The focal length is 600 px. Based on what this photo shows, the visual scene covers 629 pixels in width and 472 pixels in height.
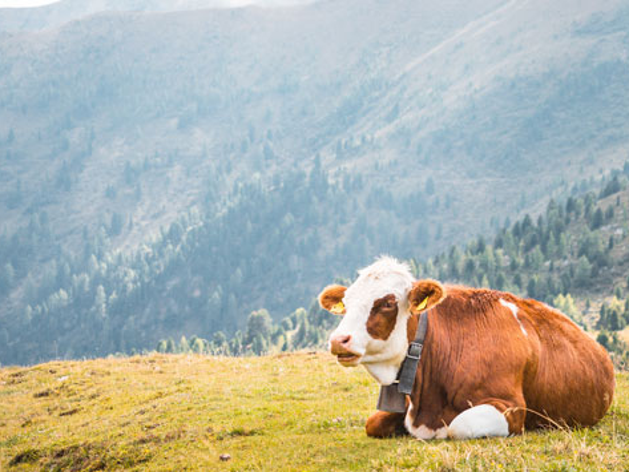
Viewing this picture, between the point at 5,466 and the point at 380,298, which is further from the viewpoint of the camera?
the point at 5,466

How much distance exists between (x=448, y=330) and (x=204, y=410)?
7407 mm

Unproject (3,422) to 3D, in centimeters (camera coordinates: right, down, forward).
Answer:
(-921, 554, 1813)

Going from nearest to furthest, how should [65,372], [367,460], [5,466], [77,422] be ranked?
[367,460]
[5,466]
[77,422]
[65,372]

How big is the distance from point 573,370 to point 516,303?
1.40 m

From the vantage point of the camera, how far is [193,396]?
1626 cm

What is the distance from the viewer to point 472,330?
943cm

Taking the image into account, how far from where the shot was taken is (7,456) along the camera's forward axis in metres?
14.2

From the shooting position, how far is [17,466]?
43.4ft

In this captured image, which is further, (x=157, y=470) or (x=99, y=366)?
(x=99, y=366)

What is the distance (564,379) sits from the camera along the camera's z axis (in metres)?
9.35

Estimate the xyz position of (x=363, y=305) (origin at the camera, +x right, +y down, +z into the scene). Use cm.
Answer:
(72, 102, 868)

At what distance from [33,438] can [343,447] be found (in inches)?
394

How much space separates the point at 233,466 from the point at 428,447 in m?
3.33

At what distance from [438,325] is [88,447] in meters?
7.91

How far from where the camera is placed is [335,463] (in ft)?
27.9

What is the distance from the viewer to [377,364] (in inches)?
353

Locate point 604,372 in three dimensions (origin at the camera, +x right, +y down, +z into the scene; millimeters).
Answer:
(4875, 2309, 9798)

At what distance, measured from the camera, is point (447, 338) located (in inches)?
368

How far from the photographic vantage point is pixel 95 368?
2359 cm

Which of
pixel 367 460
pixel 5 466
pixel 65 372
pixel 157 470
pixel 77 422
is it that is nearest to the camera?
pixel 367 460

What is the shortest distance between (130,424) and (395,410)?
296 inches

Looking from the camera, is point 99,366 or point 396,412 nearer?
point 396,412
